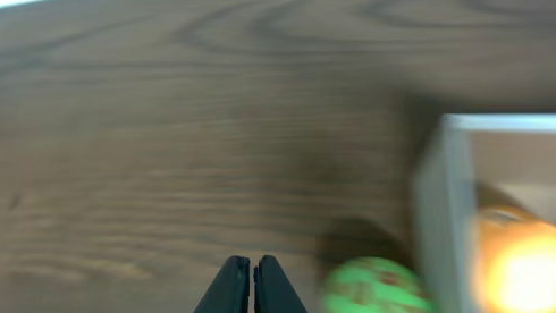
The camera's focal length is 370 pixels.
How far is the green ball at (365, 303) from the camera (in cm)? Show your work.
Physical span ≈ 6.1 cm
Edges: (323, 303), (430, 303)
Span in the image = 430 - 323 = 107 px
Depth = focal length * physical span / span in the image = 370 * 6.1 / 107 = 21.1 cm
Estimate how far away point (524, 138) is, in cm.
21.1
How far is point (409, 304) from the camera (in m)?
0.206
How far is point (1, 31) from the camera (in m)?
0.484
